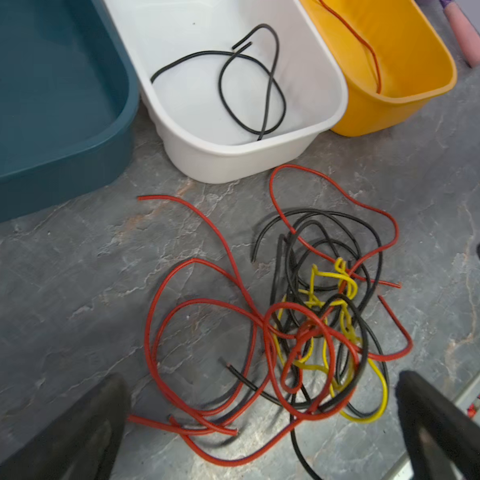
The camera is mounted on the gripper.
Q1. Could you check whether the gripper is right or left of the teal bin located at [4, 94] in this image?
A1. right

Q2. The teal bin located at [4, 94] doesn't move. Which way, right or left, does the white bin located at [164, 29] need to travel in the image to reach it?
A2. left

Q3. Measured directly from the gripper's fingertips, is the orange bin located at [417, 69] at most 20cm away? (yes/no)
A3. no

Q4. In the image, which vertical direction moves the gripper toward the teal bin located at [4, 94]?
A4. up

